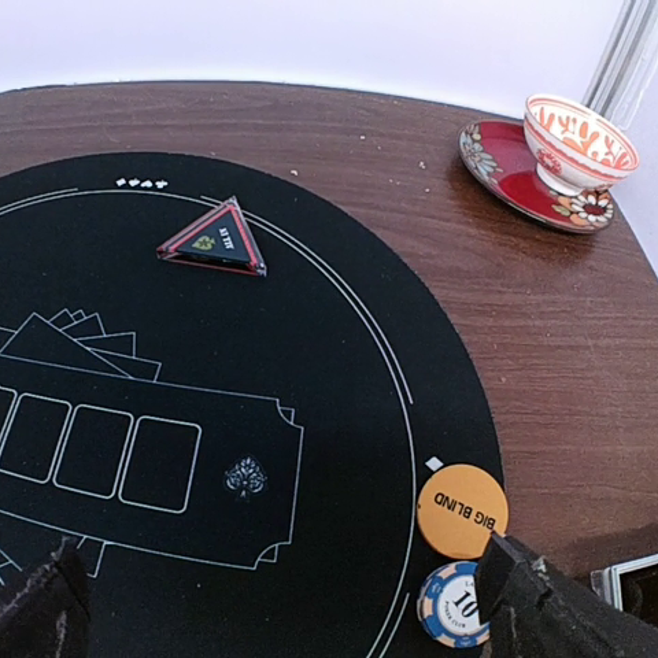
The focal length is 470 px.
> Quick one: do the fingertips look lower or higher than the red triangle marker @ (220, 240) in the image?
Lower
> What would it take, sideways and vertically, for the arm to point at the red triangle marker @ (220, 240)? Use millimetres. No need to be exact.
Left 40 millimeters, up 20 millimeters
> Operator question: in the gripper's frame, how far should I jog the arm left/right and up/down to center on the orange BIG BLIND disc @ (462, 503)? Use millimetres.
Right 87 millimeters, down 73 millimeters
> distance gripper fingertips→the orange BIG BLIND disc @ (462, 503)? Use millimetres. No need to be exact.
144 millimeters
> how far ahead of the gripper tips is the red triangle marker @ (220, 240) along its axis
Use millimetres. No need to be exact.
224 millimeters
